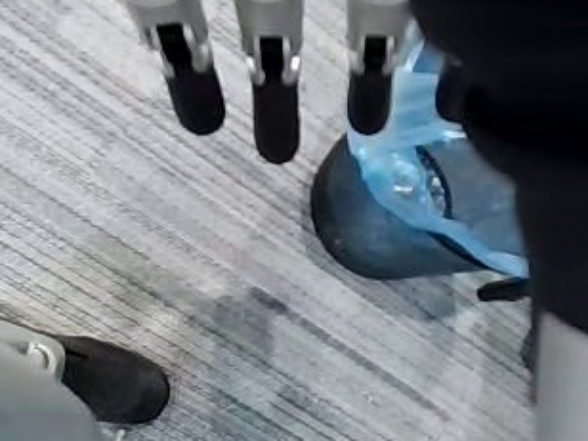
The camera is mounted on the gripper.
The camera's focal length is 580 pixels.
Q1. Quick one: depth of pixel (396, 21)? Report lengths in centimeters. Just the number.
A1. 14.0

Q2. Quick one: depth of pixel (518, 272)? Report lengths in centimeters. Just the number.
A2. 38.6

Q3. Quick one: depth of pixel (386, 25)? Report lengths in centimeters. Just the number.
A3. 14.2

